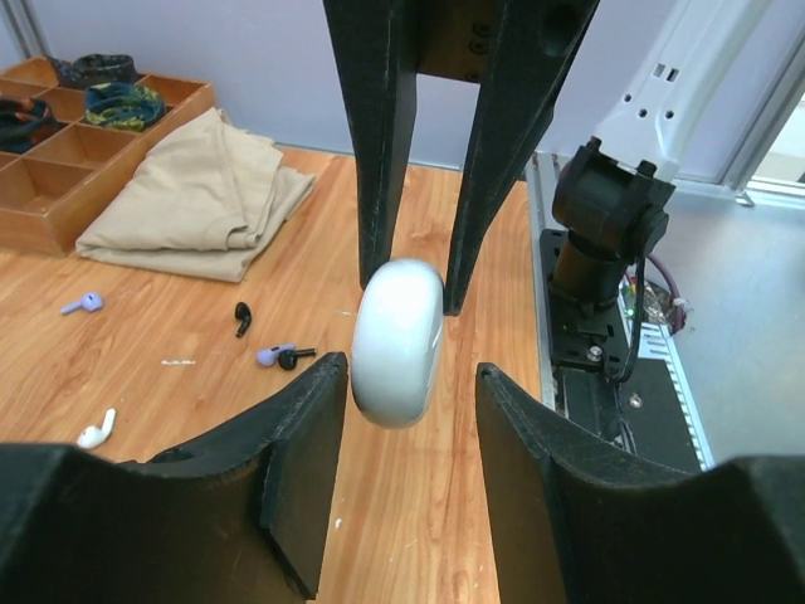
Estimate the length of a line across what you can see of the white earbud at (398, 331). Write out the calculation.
Real size ~ 4.5 cm
Endpoints: (385, 427), (409, 260)
Apparent size = sqrt((409 - 385)**2 + (427 - 260)**2) = 169 px
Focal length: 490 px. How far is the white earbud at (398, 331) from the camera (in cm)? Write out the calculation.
Distance from the camera = focal length * real size / apparent size = 490 * 4.5 / 169 = 13.0 cm
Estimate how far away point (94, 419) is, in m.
0.350
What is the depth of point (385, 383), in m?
0.122
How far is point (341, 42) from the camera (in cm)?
11.1
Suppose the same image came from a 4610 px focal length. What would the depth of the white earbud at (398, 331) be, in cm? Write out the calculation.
Distance from the camera = focal length * real size / apparent size = 4610 * 4.5 / 169 = 122.8 cm
